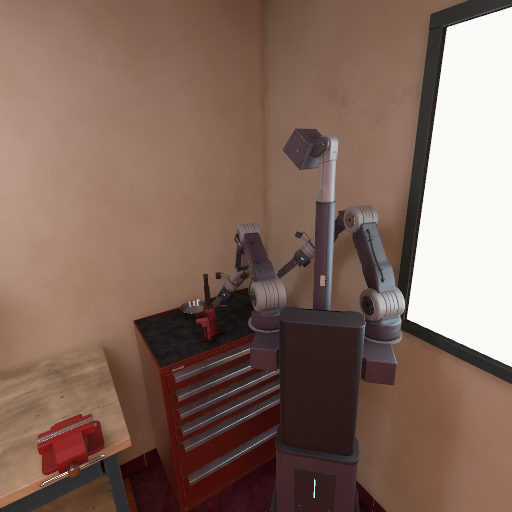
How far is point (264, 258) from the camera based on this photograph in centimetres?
115.9

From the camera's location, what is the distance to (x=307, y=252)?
4.388 feet

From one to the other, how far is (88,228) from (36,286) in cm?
32.3

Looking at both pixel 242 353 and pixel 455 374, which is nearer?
pixel 455 374

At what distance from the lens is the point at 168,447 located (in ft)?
4.812

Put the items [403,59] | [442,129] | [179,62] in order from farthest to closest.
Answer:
[179,62] → [403,59] → [442,129]

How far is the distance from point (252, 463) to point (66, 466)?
1.090 metres

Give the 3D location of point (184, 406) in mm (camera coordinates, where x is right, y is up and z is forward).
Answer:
(-307, -647, 1373)

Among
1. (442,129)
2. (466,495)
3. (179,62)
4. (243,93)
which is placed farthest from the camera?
(243,93)

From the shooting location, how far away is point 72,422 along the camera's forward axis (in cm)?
95.9

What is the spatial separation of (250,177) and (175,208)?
46.1 centimetres

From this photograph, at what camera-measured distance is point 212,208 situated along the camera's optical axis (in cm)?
170.9

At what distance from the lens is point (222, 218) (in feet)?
5.762

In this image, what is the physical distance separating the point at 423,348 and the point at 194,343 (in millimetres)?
936

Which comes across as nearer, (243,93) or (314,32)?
(314,32)

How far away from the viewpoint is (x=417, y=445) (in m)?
1.309

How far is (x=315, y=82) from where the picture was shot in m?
1.382

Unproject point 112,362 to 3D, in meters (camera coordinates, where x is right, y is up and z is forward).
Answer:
(-0.733, -0.544, 1.633)

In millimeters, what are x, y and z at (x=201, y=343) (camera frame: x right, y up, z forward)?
(-245, -393, 1436)

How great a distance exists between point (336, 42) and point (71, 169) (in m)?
1.181

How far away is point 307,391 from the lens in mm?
914

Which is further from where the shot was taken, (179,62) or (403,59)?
(179,62)

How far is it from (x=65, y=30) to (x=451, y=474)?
7.247 ft
